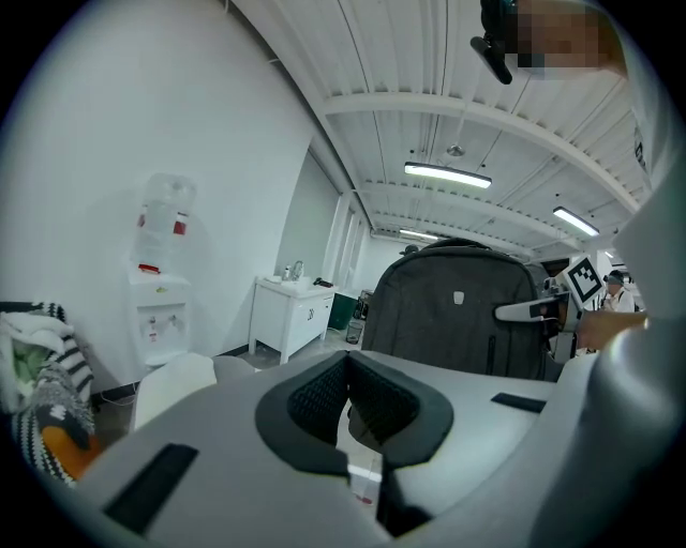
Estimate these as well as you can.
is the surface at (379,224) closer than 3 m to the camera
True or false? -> false
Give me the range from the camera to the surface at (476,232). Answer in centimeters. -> Around 390.0 cm.
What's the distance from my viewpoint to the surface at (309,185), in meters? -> Close to 2.131 m.
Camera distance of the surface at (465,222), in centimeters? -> Maybe 353.6 cm.
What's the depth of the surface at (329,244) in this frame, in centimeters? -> It's 336.6 cm away.
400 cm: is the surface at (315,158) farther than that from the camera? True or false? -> false
